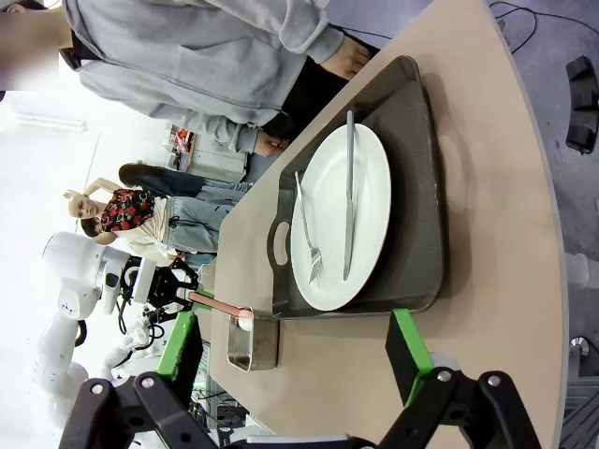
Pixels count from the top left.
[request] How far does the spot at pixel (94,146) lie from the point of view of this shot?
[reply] 4.594 metres.
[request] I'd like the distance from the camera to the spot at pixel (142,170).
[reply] 3.994 metres.
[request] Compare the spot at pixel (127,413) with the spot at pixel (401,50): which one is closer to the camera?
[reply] The spot at pixel (127,413).
